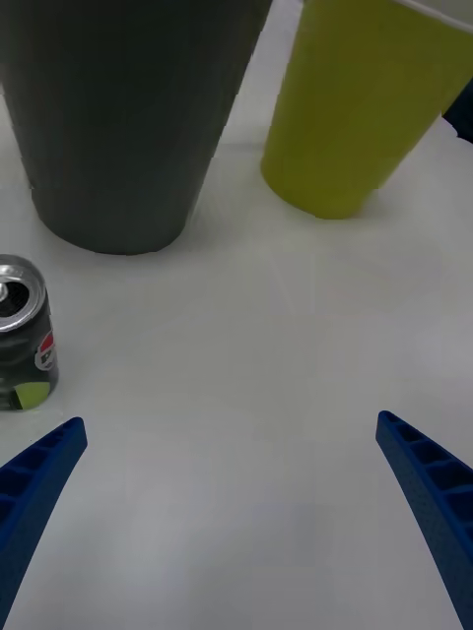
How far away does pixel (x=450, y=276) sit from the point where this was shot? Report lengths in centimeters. 50.3 cm
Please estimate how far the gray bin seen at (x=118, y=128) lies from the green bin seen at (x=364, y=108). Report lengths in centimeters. 24.7 cm
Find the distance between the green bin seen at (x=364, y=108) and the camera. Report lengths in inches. 14.7 in
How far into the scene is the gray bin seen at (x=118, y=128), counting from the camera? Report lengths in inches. 10.0 in
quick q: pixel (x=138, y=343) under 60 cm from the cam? yep
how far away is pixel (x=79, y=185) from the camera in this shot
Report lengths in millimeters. 298 mm
